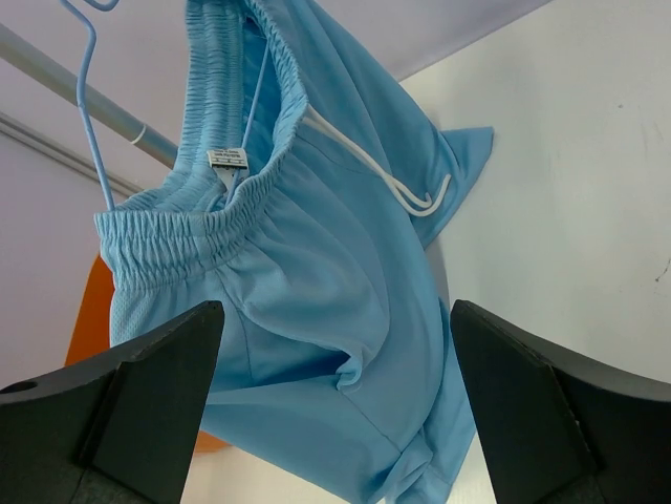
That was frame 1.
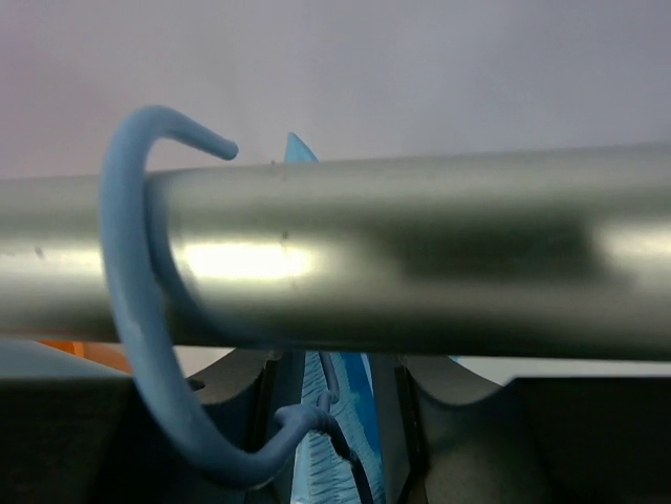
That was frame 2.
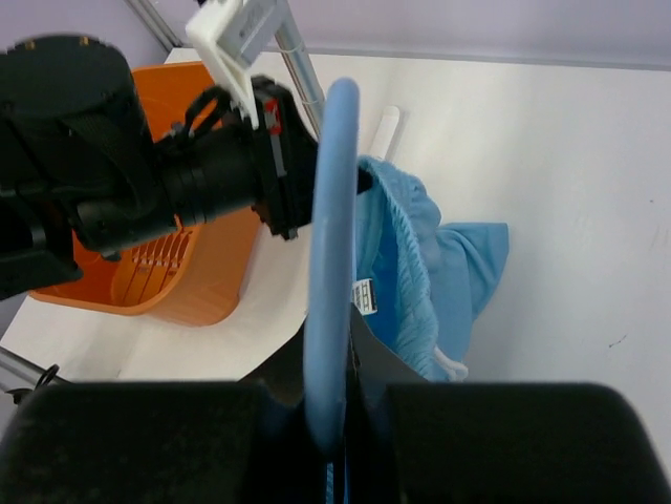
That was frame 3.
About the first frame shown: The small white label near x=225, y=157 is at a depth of 11.5 in.
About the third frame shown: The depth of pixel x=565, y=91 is 24.0 in.
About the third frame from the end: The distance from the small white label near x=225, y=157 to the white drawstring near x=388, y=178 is 7.4 in.
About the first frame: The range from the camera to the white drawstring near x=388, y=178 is 16.7 in.
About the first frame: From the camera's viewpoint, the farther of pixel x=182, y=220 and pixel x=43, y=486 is pixel x=182, y=220.
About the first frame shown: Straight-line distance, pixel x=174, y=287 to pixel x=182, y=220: 1.6 in.
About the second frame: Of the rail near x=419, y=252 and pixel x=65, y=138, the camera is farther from pixel x=65, y=138.
